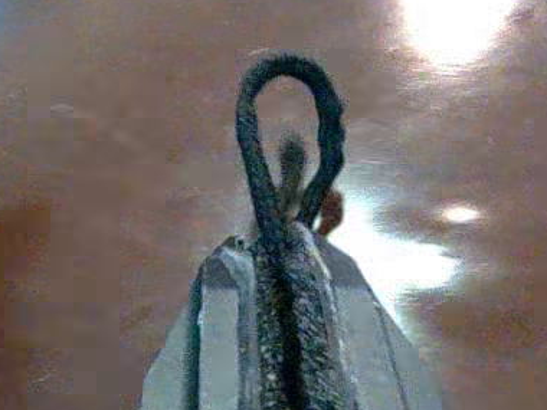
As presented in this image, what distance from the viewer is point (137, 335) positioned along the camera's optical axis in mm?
115

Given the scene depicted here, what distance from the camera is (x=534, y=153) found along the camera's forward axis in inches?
5.30

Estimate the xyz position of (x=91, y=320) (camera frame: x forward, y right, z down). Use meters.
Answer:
(0.118, -0.038, 0.024)

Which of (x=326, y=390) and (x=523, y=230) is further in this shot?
(x=523, y=230)

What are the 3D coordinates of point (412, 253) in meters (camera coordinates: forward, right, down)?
(0.121, 0.028, 0.010)

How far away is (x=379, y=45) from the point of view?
165 millimetres

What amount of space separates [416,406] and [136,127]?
11.0 cm

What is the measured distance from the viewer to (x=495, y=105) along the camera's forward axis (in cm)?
14.5

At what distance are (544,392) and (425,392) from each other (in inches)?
1.53

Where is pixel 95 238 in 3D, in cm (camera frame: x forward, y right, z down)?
(13.3, -4.1, 0.8)

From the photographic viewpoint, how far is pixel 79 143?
0.509ft

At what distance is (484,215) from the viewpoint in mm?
125

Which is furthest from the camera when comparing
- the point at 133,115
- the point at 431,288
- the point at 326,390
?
the point at 133,115

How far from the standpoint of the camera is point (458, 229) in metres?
0.123

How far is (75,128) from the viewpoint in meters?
0.159

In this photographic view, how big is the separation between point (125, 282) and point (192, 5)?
0.367ft

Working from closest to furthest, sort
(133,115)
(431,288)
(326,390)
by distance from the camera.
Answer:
(326,390)
(431,288)
(133,115)

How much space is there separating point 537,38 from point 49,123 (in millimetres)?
136

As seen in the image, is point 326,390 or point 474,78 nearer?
point 326,390

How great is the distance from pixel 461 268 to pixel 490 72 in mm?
61

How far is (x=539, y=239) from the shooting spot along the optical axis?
4.73 inches

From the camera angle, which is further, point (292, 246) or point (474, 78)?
point (474, 78)

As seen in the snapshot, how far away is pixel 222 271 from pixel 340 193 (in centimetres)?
5.0
